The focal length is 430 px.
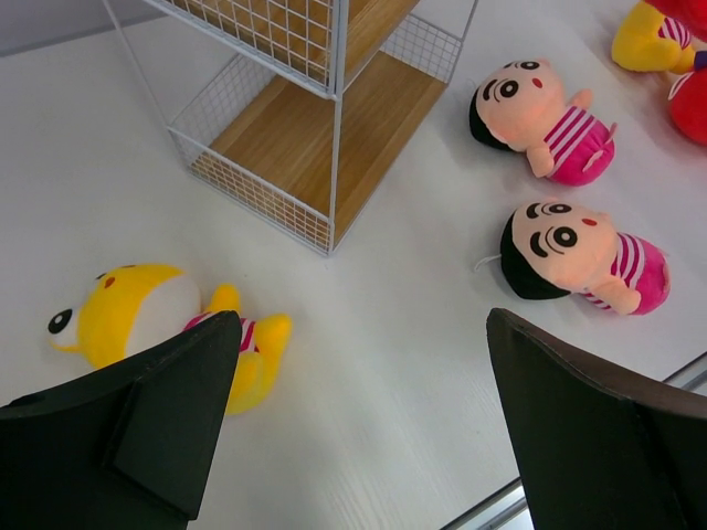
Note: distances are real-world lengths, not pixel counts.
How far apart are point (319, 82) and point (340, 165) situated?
243 mm

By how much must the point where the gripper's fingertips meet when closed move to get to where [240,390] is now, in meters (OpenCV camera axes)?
(-0.095, 0.079, 0.190)

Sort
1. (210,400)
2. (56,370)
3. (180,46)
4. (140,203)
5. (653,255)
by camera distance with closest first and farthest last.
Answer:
1. (210,400)
2. (56,370)
3. (653,255)
4. (140,203)
5. (180,46)

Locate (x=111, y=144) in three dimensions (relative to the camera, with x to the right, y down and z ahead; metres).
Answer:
(-0.292, -0.143, 0.503)

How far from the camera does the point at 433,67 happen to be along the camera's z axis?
23.28 inches

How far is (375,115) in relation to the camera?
0.54m

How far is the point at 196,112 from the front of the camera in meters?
0.52

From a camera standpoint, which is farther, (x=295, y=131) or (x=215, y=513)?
(x=295, y=131)

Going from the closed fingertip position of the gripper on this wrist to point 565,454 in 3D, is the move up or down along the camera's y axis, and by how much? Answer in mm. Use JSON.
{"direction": "down", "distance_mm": 21}

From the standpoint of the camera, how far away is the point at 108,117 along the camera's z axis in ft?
1.70

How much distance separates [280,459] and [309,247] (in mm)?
215

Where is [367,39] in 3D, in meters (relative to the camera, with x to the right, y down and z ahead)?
(0.005, -0.139, 0.264)

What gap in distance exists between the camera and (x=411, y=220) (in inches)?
19.77

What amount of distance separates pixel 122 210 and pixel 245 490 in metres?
0.32

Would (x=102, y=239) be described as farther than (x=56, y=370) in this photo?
Yes

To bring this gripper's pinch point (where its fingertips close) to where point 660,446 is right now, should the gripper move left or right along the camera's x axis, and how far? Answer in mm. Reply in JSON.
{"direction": "right", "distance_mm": 43}

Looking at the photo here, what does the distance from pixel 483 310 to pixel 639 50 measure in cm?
45.0

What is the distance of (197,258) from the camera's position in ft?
1.51

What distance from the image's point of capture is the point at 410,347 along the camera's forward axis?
0.45m

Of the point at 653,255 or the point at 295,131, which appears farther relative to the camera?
the point at 295,131

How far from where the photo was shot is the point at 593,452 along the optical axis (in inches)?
3.14

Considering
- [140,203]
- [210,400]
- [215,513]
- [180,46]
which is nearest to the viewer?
[210,400]

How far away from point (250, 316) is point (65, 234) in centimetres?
22.0

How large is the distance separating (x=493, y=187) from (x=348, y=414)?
0.32 m

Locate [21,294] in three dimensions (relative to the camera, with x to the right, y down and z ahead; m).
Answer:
(-0.339, 0.029, 0.428)

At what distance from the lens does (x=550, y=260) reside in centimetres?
40.4

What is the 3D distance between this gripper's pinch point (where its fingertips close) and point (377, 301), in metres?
0.31
